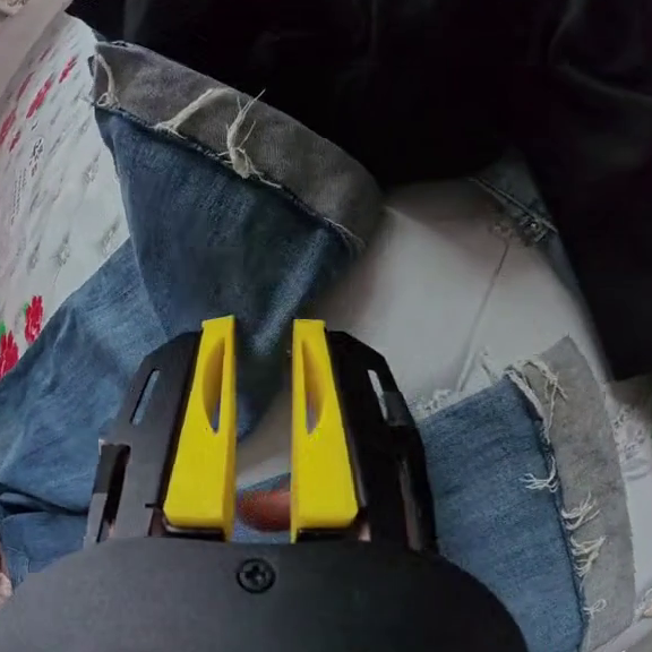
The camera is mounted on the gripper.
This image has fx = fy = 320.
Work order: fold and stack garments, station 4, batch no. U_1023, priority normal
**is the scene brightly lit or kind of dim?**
kind of dim

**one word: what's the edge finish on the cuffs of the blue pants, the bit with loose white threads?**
frayed

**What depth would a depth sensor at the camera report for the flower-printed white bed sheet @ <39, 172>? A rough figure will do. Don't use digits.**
Forty-one centimetres

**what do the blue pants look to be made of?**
denim

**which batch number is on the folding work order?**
U_1023

